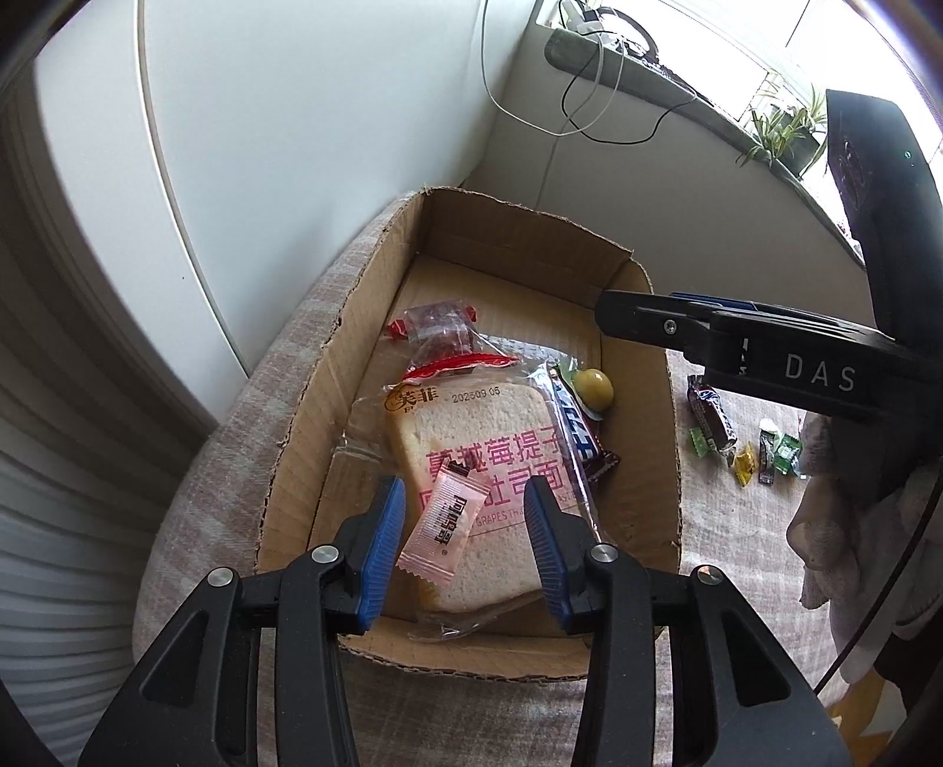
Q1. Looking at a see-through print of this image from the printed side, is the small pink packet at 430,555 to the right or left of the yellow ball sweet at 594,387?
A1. left

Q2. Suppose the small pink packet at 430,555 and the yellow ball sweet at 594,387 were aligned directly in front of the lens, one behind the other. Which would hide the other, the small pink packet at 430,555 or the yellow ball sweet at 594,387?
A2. the small pink packet

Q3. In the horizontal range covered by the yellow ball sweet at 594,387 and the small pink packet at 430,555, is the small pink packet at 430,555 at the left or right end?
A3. left

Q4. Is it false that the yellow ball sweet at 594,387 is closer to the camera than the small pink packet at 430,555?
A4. yes

